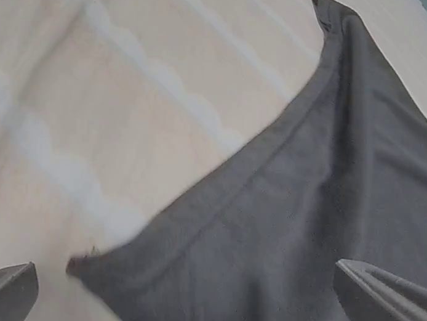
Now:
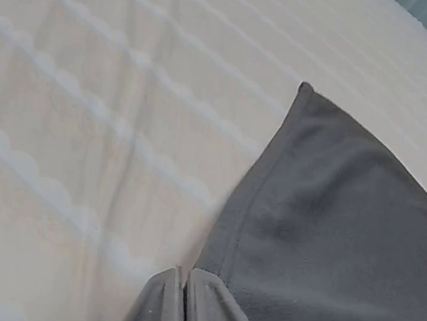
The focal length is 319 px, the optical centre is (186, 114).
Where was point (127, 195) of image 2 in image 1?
[63, 63]
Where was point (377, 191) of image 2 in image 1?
[384, 135]
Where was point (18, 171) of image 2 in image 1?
out of view
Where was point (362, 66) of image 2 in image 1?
[366, 13]
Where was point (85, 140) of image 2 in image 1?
out of view
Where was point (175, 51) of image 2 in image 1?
out of view
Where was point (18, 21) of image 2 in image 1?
out of view
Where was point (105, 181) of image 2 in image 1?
[34, 41]
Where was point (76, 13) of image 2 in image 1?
out of view
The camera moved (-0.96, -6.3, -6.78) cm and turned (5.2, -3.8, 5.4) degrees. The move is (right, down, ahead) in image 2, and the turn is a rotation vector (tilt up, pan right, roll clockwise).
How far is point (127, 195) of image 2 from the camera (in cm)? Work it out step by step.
Same point in image 1: (63, 63)
Lens distortion: too large to triangulate
Depth ≈ 22.2 cm
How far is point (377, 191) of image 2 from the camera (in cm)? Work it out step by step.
Same point in image 1: (384, 135)
Lens distortion: too large to triangulate
Depth ≈ 32.9 cm
